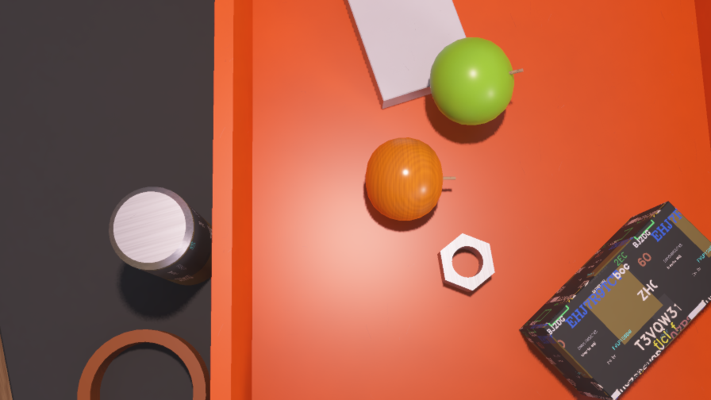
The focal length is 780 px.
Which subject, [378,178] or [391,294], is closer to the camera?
[378,178]

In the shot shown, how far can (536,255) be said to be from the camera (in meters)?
0.620

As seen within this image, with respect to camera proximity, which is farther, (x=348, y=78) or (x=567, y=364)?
(x=348, y=78)

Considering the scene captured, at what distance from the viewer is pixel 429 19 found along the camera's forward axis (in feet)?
2.069

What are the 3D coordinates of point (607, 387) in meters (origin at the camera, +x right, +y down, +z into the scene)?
(0.171, 0.128, 0.530)

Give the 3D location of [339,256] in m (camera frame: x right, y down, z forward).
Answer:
(-0.013, 0.045, 0.617)

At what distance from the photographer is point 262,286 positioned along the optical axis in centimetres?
61.1

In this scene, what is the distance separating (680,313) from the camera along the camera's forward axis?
21.25 inches

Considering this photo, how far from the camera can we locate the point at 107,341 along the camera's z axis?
0.581 metres

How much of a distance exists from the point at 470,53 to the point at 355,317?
219 mm

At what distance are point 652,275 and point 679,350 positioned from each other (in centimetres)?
10.2

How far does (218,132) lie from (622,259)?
29.2 cm

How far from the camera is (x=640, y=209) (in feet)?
2.061

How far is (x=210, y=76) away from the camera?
2.116ft

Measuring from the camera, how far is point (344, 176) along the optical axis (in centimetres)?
62.9

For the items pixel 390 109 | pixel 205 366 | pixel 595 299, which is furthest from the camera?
pixel 390 109

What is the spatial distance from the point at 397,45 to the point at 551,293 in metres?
0.232
